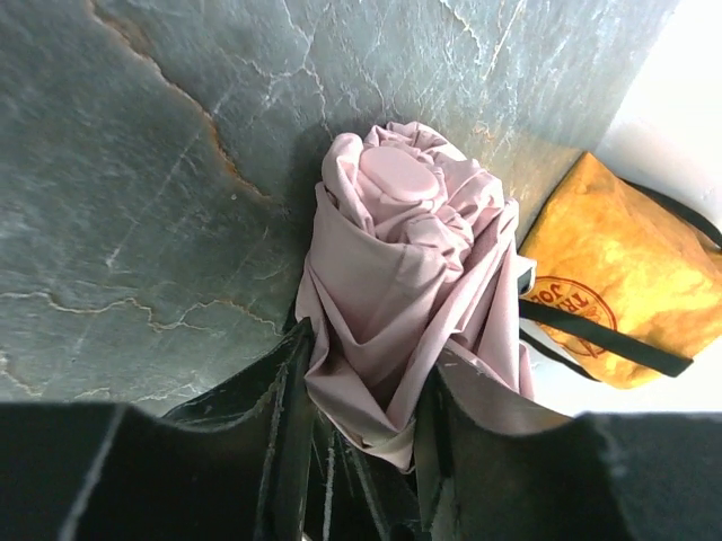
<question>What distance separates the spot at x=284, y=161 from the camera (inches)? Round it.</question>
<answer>The depth is 4 inches.</answer>
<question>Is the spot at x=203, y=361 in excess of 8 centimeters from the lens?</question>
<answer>yes</answer>
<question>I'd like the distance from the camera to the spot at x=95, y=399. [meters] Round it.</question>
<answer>Roughly 0.11 meters.</answer>
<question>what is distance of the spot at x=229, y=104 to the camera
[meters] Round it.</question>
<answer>About 0.09 meters from the camera.</answer>
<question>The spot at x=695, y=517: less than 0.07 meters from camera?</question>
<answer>yes</answer>
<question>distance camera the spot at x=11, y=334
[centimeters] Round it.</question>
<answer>It's 8 centimeters away.</answer>
